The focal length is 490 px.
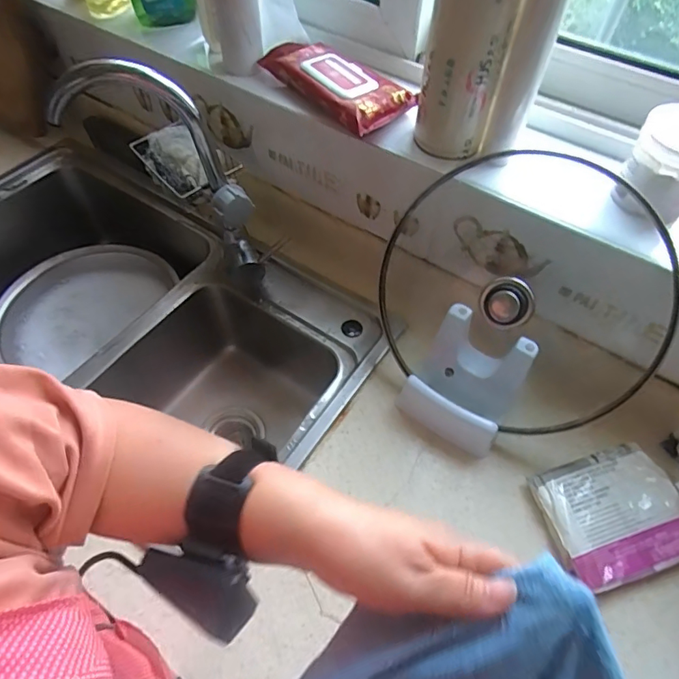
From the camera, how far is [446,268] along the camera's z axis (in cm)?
68.0

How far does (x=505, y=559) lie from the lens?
272 mm

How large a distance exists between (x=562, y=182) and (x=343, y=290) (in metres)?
0.34

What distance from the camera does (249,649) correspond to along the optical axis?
0.50 meters

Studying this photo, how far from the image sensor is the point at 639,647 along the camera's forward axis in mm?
501

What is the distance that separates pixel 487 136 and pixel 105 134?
0.72 m

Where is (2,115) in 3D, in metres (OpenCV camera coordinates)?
(-0.660, -0.441, 0.955)

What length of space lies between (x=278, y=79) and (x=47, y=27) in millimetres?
444

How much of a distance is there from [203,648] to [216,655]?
15mm

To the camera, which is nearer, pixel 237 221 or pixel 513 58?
pixel 513 58

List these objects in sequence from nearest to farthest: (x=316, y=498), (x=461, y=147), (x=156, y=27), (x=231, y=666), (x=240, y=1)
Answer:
(x=316, y=498)
(x=231, y=666)
(x=461, y=147)
(x=240, y=1)
(x=156, y=27)

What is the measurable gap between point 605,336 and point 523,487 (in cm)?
21.3

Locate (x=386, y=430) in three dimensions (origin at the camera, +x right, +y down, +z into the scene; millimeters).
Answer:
(62, 118, 634)

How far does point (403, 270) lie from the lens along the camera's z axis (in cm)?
71.5

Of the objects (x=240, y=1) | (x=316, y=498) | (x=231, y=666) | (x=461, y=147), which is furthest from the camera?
(x=240, y=1)

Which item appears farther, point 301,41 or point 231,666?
point 301,41

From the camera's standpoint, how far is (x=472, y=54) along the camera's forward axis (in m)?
0.49

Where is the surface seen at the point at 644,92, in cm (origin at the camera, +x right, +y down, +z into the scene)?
(39.1, -31.7, 61.1)

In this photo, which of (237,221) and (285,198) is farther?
(285,198)

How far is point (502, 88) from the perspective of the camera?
521 mm

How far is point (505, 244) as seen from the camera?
0.59 meters

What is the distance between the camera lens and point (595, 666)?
0.27 metres

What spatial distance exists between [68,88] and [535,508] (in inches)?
28.61
